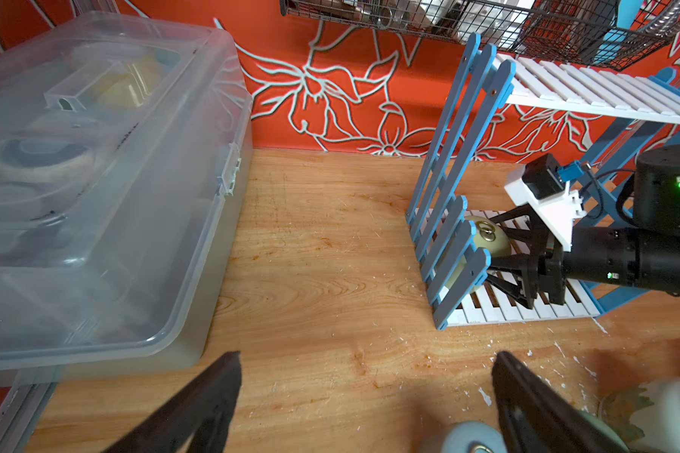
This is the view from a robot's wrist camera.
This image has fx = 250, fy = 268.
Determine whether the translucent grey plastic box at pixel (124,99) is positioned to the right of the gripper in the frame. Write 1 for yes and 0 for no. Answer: 0
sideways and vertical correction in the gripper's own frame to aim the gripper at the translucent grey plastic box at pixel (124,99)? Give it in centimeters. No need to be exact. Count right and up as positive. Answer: -24, 7
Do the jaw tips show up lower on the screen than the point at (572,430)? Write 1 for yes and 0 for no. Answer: 0
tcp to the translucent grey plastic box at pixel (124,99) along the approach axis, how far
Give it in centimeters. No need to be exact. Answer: 21
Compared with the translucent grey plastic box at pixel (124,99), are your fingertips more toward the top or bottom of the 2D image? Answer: bottom
